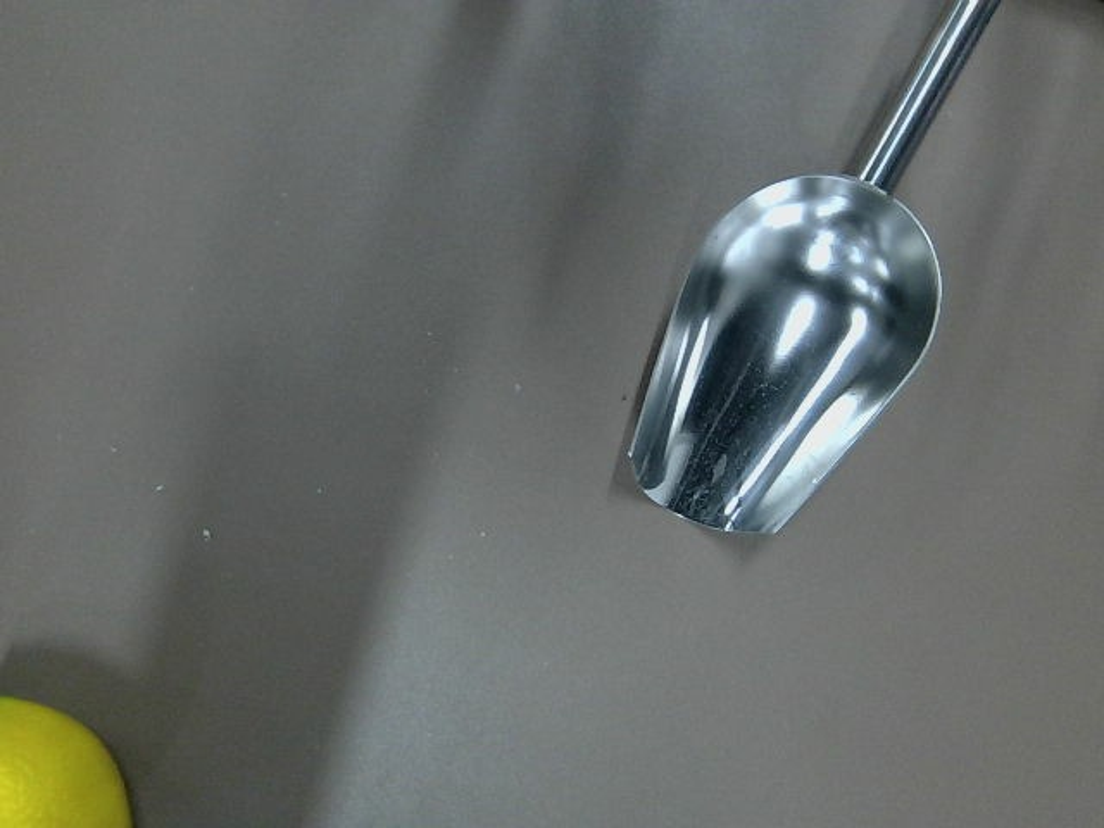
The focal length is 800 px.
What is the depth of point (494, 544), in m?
0.34
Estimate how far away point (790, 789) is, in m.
0.35
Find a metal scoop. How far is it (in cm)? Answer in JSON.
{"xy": [802, 319], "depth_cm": 31.8}
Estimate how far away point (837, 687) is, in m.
0.35
